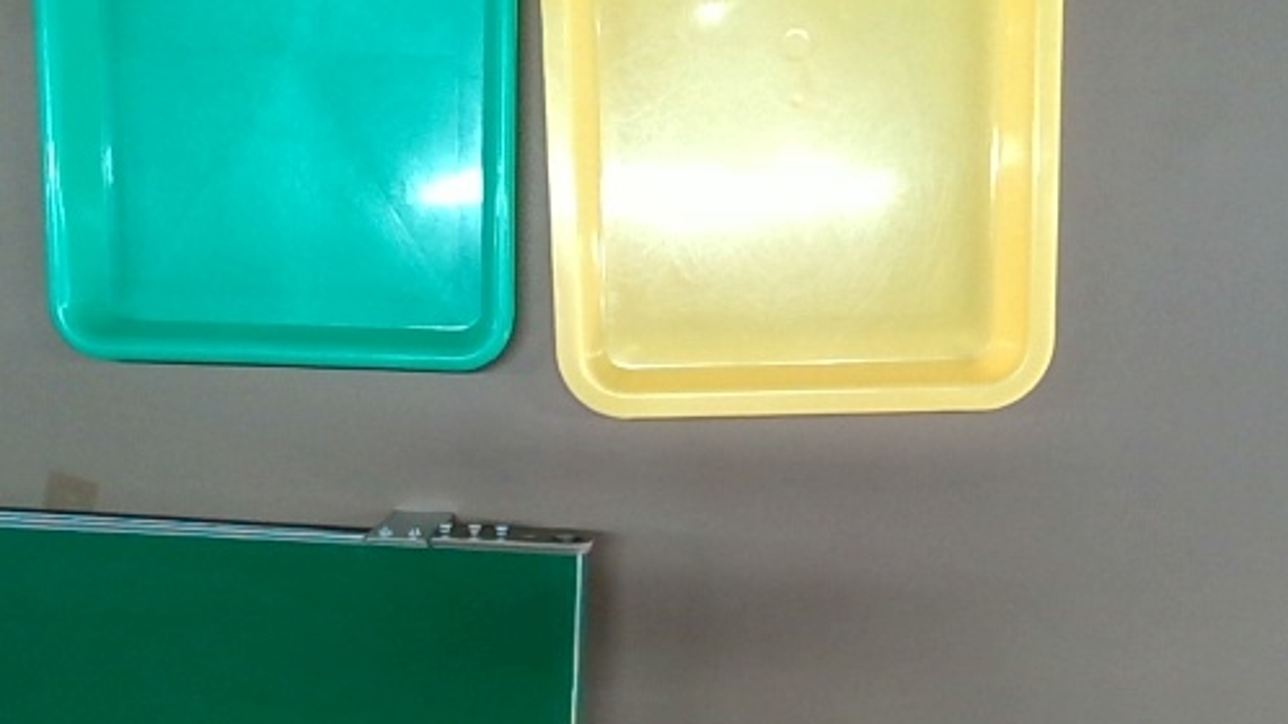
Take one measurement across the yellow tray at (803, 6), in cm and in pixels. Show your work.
Physical span ≈ 26.2 cm
Edges: (549, 113), (1056, 113)
Apparent span = 1056 - 549 = 507 px
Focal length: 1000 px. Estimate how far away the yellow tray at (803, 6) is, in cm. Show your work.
Depth = focal length * physical span / apparent span = 1000 * 26.2 / 507 = 51.7 cm
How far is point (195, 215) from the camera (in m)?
0.555
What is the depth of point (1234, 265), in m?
0.547
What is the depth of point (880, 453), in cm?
56.5
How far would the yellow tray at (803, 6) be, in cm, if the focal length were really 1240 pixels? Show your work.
Depth = focal length * physical span / apparent span = 1240 * 26.2 / 507 = 64.1 cm
